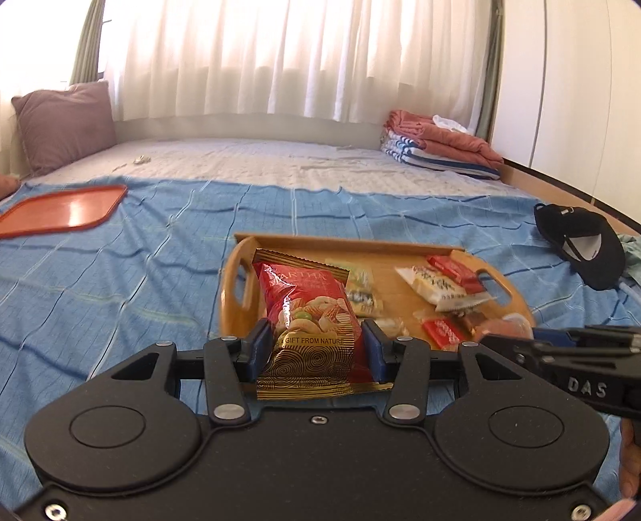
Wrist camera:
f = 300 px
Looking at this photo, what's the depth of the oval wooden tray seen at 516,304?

31.8 centimetres

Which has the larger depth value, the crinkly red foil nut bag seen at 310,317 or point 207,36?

point 207,36

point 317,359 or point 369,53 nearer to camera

point 317,359

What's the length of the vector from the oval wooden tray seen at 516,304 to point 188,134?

158.1 centimetres

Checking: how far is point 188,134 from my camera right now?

138.5 centimetres

